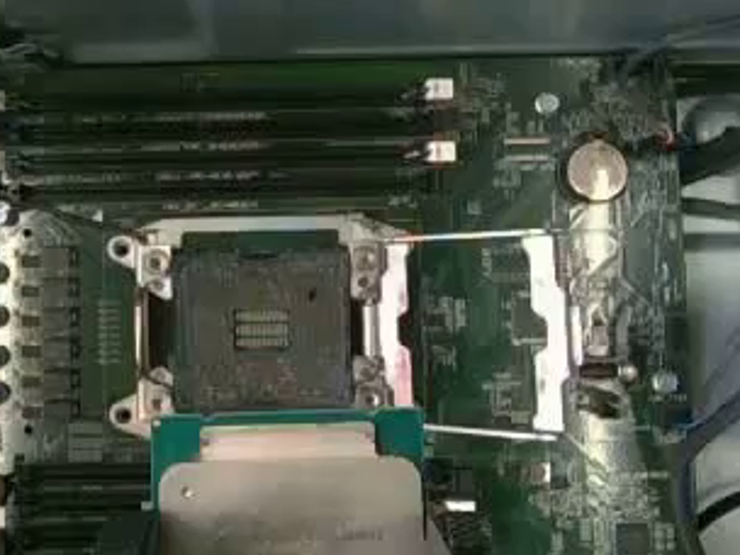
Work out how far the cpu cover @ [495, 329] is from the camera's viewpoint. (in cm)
It's 33.7 cm away.
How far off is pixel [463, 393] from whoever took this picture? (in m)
0.336 m, roughly.
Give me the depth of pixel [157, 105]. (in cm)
It's 32.0 cm away.
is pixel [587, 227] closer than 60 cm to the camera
yes
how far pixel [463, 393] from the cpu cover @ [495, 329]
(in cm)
Roughly 2.4 cm in a straight line.
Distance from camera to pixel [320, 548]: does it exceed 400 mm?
no
